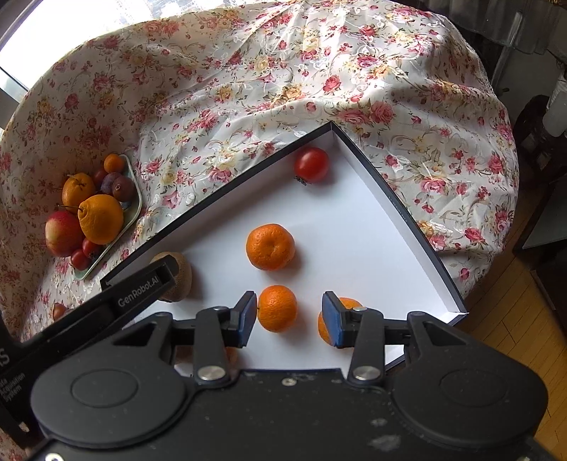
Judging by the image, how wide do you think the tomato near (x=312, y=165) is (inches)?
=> Roughly 1.3 inches
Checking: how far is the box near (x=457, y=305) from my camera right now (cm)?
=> Roughly 18.2 centimeters
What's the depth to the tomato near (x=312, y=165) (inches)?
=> Roughly 9.6 inches
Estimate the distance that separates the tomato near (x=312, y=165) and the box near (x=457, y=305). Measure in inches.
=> Roughly 7.2 inches
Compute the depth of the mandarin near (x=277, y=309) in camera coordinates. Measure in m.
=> Roughly 0.198 meters
